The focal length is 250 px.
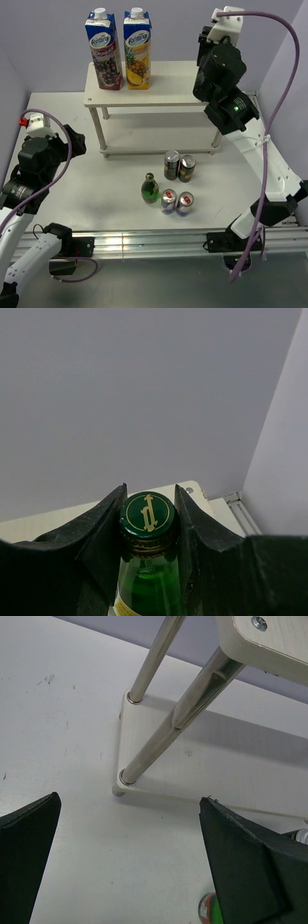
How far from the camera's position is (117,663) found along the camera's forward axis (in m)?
0.56

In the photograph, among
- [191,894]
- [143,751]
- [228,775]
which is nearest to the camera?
[143,751]

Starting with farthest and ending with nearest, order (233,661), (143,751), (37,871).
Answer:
1. (143,751)
2. (233,661)
3. (37,871)

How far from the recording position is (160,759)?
17.18 inches

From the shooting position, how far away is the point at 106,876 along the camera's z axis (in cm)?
39.3

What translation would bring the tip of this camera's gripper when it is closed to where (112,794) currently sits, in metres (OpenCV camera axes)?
(-0.060, 0.024, 0.299)

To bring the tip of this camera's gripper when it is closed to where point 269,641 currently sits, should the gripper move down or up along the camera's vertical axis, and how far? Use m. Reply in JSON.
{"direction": "up", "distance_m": 0.098}

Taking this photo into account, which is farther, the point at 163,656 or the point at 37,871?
the point at 163,656

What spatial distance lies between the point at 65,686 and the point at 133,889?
0.40m

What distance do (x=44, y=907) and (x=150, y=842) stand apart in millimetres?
191

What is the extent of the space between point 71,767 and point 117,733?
11.5 centimetres

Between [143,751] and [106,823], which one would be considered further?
[106,823]

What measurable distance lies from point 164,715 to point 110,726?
109 mm

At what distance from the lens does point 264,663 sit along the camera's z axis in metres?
0.16

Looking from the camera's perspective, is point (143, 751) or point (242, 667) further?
point (143, 751)

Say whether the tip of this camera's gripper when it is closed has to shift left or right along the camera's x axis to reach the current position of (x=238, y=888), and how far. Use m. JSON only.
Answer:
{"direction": "right", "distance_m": 0.046}

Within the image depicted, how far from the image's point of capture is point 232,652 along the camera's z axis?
161mm

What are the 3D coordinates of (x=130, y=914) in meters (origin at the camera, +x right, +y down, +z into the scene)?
(-0.036, 0.226, 0.387)

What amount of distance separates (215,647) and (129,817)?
0.46 metres

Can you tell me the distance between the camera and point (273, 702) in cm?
72.7

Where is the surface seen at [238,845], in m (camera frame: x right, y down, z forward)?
(0.031, 0.027, 0.093)

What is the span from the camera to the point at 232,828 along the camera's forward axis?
0.325 ft

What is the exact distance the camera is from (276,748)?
22.04 inches

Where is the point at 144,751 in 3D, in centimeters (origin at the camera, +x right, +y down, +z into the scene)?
(-1.2, -2.4, 31.5)

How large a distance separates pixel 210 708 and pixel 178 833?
0.31m

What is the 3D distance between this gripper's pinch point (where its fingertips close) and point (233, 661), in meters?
0.12

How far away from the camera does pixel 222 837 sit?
0.11m
